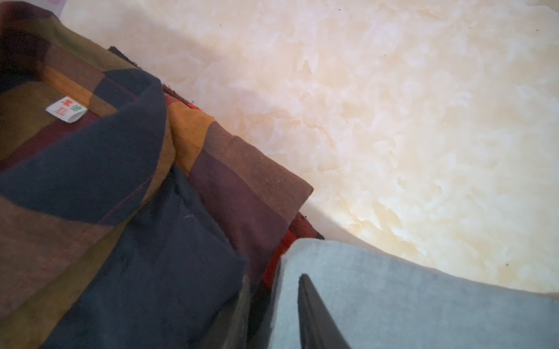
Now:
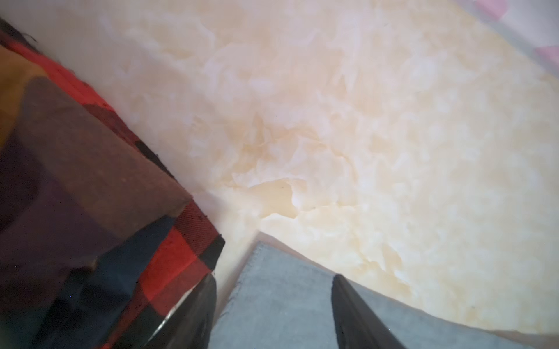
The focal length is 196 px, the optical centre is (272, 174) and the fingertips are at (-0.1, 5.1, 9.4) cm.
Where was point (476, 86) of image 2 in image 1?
[451, 33]
